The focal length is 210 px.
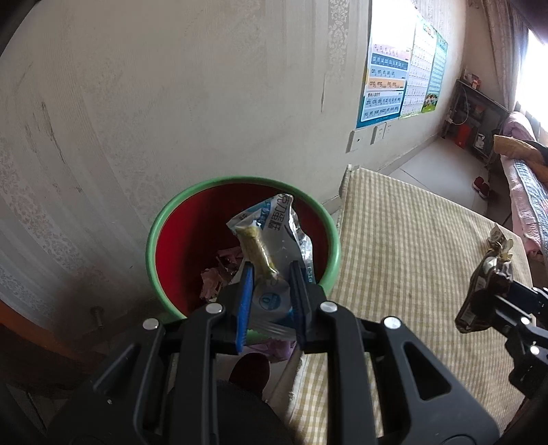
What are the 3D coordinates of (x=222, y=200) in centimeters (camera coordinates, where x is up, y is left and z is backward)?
(2.5, 8.4, -34.4)

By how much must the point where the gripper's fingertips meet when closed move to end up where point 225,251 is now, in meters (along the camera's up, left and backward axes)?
(-0.036, 0.093, -0.272)

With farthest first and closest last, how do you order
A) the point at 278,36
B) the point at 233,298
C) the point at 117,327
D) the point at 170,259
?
1. the point at 117,327
2. the point at 278,36
3. the point at 170,259
4. the point at 233,298

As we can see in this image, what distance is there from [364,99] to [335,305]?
2.371 ft

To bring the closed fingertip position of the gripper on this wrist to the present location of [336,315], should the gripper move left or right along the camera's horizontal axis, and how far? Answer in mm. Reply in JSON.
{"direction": "right", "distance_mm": 25}

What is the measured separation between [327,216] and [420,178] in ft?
4.173

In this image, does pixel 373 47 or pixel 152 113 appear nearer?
pixel 152 113

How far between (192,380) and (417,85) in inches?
50.16

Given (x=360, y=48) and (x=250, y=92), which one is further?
(x=360, y=48)

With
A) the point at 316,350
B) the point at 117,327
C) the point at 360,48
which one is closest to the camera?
the point at 316,350

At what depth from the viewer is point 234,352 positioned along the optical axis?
2.55 inches

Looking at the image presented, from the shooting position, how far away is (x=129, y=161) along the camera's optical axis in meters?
0.309

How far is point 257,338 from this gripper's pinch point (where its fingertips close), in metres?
0.097

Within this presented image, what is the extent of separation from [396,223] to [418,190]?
0.127 m

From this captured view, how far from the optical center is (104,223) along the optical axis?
1.110 ft

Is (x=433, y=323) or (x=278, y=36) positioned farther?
(x=278, y=36)

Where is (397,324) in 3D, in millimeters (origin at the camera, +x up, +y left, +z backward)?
(-42, -48, -63)

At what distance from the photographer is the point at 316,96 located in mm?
475

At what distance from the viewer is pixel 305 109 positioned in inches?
18.95

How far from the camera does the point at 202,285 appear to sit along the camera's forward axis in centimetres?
37.2

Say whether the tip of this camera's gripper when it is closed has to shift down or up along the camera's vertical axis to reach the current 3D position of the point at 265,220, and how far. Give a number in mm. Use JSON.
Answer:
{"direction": "up", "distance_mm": 32}

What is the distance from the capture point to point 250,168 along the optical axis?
50.5cm

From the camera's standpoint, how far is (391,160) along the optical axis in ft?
3.470

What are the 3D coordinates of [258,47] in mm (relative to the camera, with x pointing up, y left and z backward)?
(321, 28, -309)

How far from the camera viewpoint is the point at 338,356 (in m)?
0.053

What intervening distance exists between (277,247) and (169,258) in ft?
0.747

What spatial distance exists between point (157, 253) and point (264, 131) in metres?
0.349
